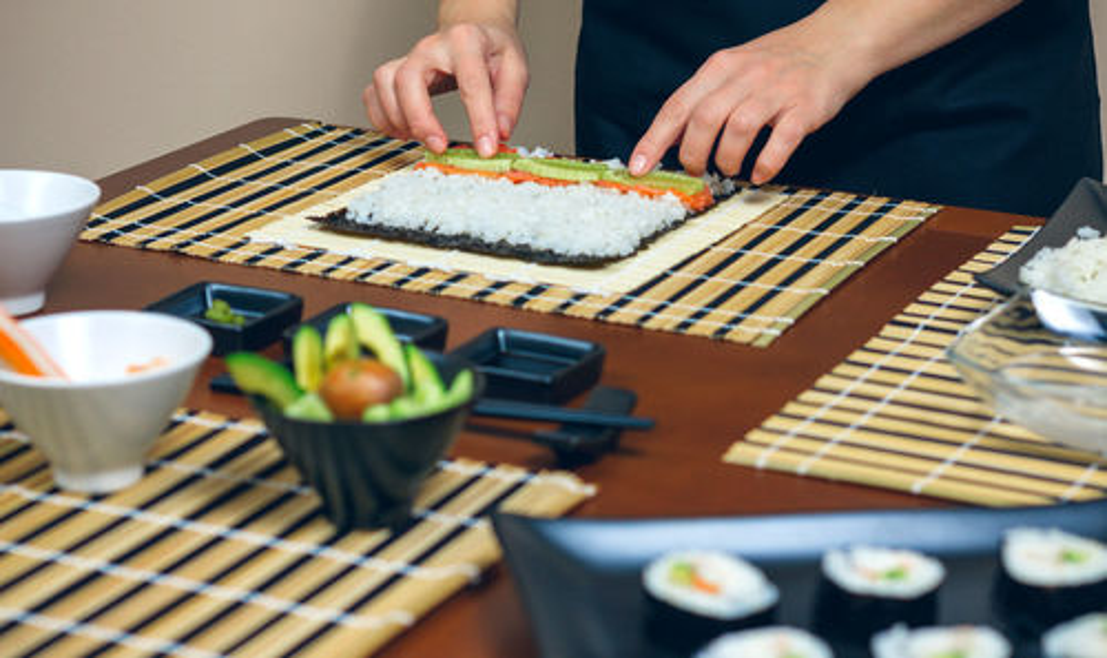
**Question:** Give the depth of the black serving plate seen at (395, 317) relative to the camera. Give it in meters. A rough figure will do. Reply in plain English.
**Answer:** Along the camera's viewing axis, the black serving plate seen at (395, 317) is 1.2 m out.

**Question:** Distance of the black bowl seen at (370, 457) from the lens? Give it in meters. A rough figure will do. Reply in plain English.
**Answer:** The black bowl seen at (370, 457) has a depth from the camera of 1.0 m.

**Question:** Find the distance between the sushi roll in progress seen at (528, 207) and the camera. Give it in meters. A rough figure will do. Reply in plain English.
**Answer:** Looking through the camera, the sushi roll in progress seen at (528, 207) is about 1.5 m away.

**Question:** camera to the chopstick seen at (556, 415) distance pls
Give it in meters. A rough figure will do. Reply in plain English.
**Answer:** From where the picture was taken, the chopstick seen at (556, 415) is about 1.1 m away.

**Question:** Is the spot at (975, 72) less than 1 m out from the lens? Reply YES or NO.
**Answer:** NO

